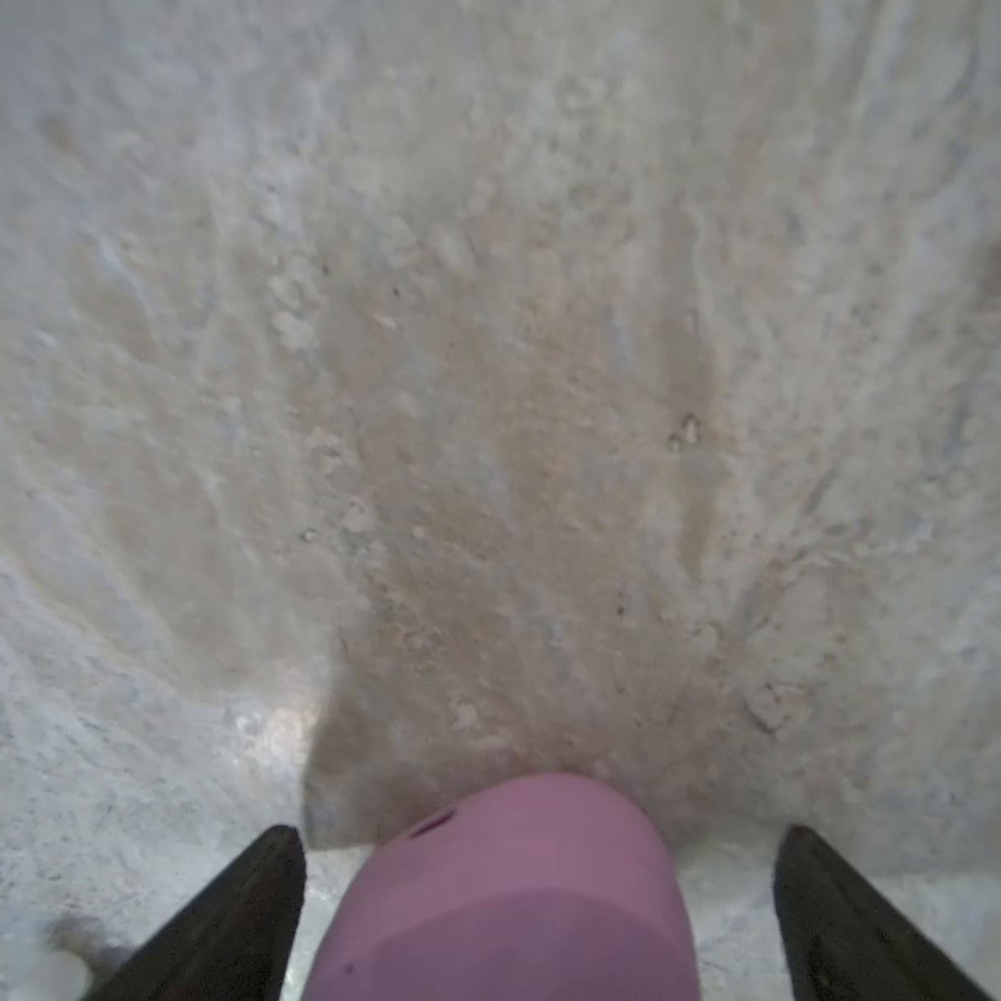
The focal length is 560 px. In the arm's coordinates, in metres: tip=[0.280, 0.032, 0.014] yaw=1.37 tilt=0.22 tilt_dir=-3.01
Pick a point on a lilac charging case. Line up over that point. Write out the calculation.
Lilac charging case: at (520, 902)
Going straight down, the gripper lands at: (522, 843)
Gap right in the picture ~ 0.002 m
Gap up in the picture ~ 0.018 m (measured parallel to the ground, though from here the point appears below the landing spot)
Picture right, in the arm's axes = (cos(yaw), sin(yaw)) = (cos(1.37), sin(1.37)) = (0.199, 0.980)
Picture up, in the arm's axes = (-sin(yaw), cos(yaw)) = (-0.980, 0.199)
Move = gap right * picture right + gap up * picture up = 0.002 * (0.199, 0.980) + 0.018 * (-0.980, 0.199) = (-0.017, 0.006) m
New position = tip + move = (0.280, 0.032) + (-0.017, 0.006) = (0.263, 0.038) m
Distance to move = sqrt((-0.017)**2 + 0.006**2) = 0.018 m
Lined up before moving (within 0.02 m)? 0.018 < 0.02, so yes
